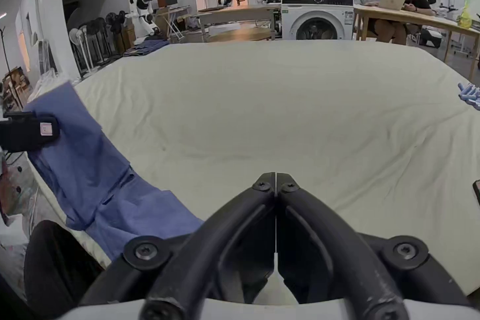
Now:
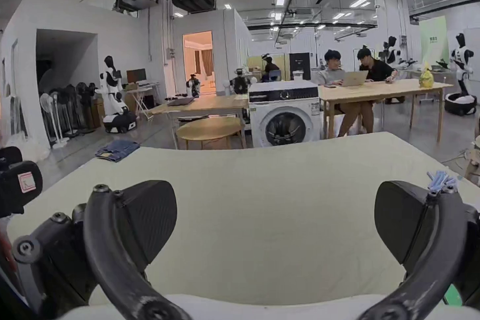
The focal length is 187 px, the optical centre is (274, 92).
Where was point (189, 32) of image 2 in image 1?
out of view
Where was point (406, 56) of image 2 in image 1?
[447, 3]
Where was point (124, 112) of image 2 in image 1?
[154, 32]
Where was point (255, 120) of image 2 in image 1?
[286, 22]
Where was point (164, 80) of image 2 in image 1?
[195, 3]
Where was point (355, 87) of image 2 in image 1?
[391, 10]
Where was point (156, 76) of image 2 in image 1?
[187, 0]
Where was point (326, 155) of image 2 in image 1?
[357, 50]
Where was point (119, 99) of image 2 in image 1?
[149, 21]
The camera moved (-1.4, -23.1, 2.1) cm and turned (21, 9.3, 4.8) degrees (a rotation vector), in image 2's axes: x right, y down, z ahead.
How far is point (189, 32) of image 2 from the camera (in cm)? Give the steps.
Match in image 1: out of view, so can't triangulate
Estimated depth: about 590.5 cm
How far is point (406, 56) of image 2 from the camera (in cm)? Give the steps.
Match in image 1: (447, 3)
Lens distortion: too large to triangulate
Estimated depth: about 535.9 cm
